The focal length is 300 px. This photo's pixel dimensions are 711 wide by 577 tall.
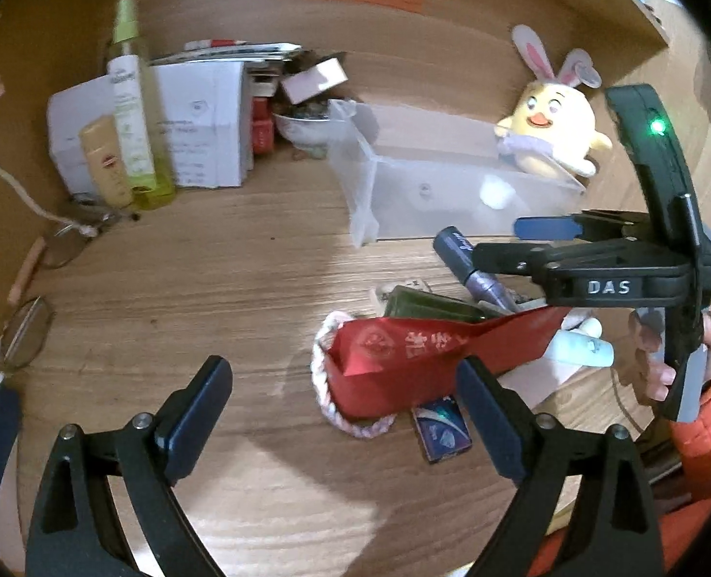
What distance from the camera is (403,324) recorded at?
0.394ft

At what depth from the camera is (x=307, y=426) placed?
0.141 meters

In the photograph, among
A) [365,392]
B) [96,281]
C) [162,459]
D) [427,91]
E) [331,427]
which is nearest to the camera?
[162,459]

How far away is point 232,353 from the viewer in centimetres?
16.2

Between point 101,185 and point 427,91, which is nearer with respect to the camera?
point 101,185

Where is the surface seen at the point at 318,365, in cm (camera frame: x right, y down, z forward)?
(-1.9, 4.0, 14.8)

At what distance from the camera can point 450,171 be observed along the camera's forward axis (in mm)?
197

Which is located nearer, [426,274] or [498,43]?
[426,274]

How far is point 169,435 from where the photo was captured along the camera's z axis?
6.0cm

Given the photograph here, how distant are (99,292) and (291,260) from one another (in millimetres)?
163

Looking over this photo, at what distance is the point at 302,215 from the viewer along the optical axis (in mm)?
256

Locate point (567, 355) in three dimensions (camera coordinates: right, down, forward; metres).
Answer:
(0.146, 0.047, 0.163)

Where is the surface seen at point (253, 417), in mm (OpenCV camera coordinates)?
(-53, 68, 140)

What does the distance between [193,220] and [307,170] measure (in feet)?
0.466

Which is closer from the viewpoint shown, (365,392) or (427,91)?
(365,392)

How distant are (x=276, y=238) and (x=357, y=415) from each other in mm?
156

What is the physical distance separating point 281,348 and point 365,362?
0.260 ft

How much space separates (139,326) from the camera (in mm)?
160

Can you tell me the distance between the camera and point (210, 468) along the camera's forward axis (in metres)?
0.116

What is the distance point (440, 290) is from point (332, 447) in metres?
0.136

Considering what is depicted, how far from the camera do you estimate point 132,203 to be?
23.1cm

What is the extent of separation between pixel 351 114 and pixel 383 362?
0.941 feet

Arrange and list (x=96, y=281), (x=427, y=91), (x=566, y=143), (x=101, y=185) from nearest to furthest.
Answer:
(x=96, y=281)
(x=101, y=185)
(x=566, y=143)
(x=427, y=91)
